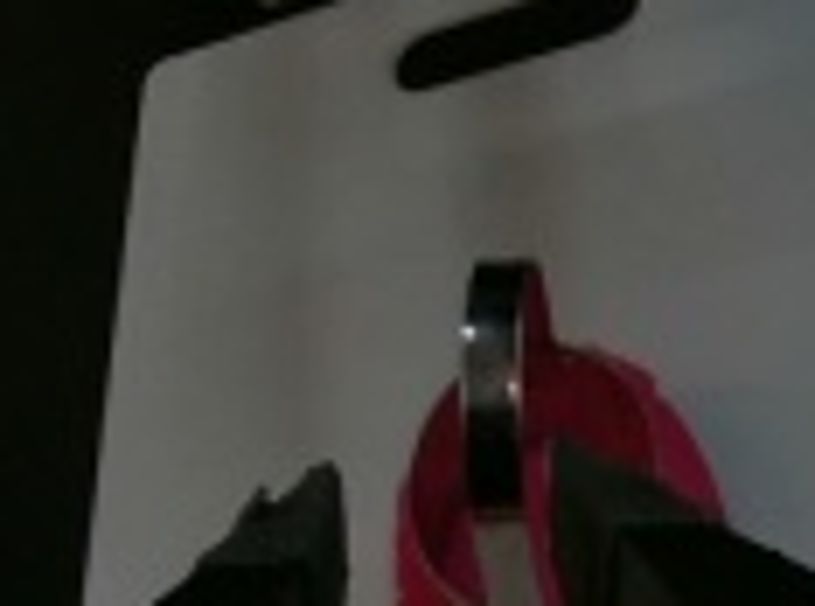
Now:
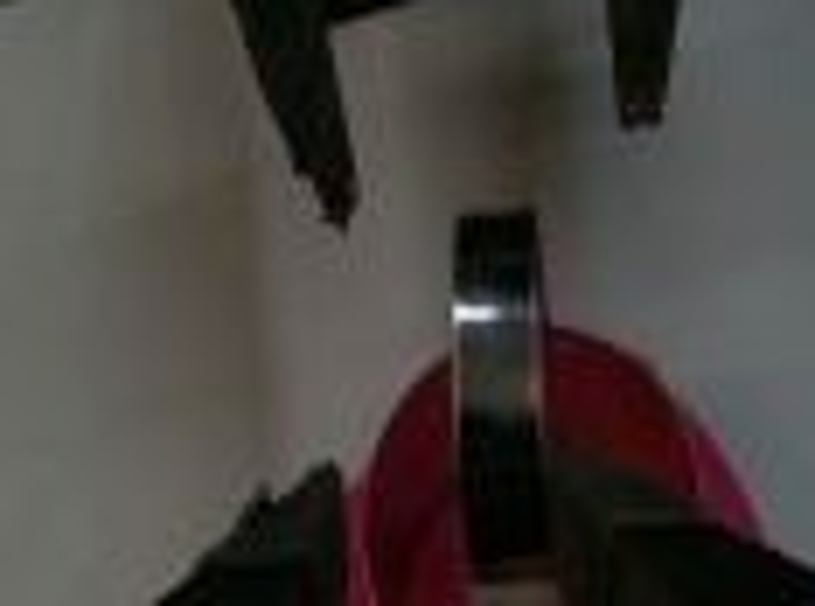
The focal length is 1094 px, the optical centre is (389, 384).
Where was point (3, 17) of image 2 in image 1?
[160, 72]
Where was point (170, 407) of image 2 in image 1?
[278, 392]
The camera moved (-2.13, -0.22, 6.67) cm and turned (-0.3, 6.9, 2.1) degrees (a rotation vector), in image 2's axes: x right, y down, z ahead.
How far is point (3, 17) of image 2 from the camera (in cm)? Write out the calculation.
Match in image 1: (160, 72)
Lens distortion: small, but non-square pixels can throw off triangulation
Depth ≈ 33.7 cm
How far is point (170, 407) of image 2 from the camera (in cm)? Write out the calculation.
Match in image 1: (278, 392)
Lens distortion: small
Corrected for the turn = (278, 392) rotated by (0.3, -6.9, -2.1) degrees = (143, 393)
Parallax in x = 143 - 170 = -27 px
Pixels from centre = 143 - 389 = -246 px
Depth = (focal length * move right - pixels from centre * move ahead) / parallax = (1094 * (-2.13) - (-246) * 6.67) / (-27) = (-2330.22 - (-1640.82)) / (-27) = -689.4 / (-27) = 25.5 cm
